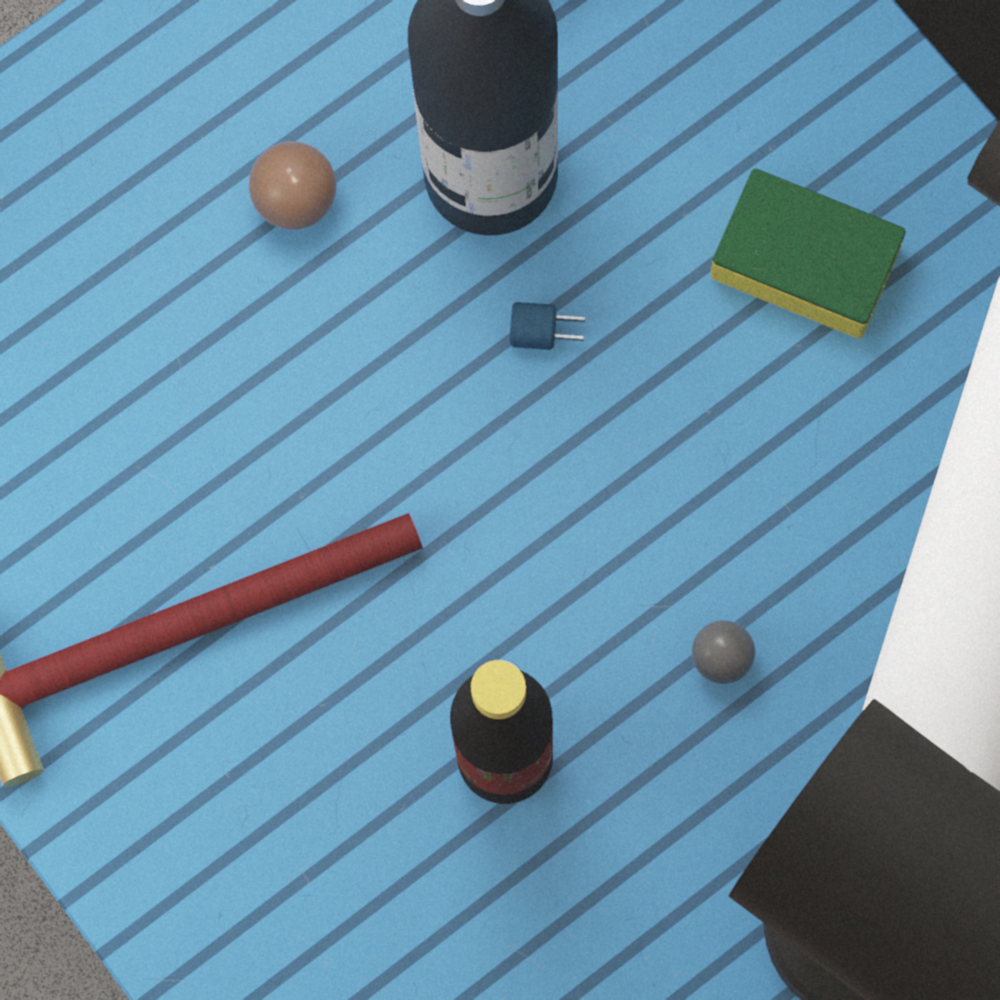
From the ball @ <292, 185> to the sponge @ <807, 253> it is 0.3 meters.
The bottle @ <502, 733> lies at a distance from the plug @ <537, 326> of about 0.3 meters.
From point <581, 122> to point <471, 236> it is 0.1 meters.
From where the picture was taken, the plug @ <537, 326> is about 2.0 meters away.
